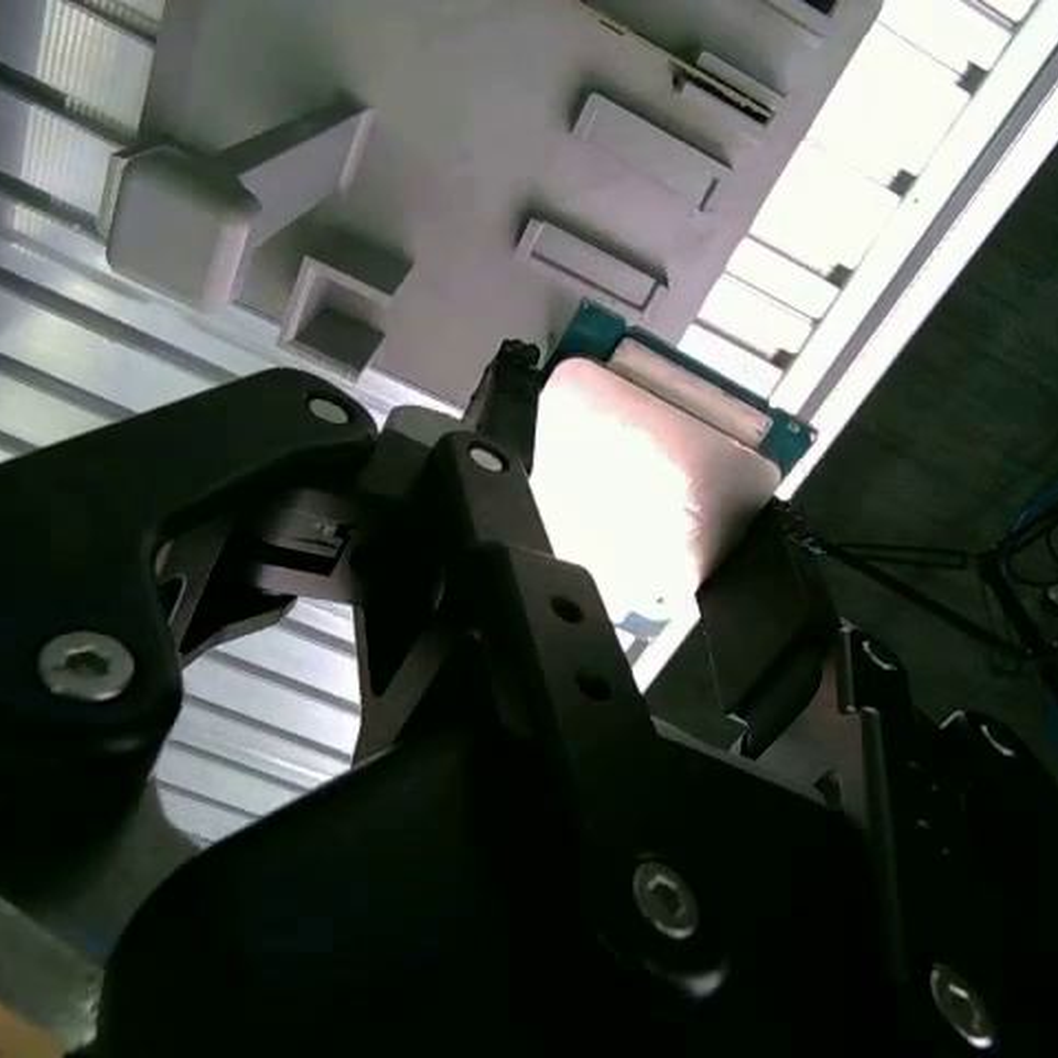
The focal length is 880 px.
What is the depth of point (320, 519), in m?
0.101
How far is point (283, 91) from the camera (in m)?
0.311
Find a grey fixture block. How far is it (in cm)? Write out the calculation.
Pixel: (616, 131)
Opposite edges: (580, 114), (716, 191)
Apparent size = √((716 - 580)² + (191 - 114)²) = 156 px
Physical size ≈ 5.5 cm
Depth = focal length × physical size / apparent size = 880 × 5.5 / 156 = 31.0 cm
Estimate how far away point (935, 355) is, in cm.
122.4
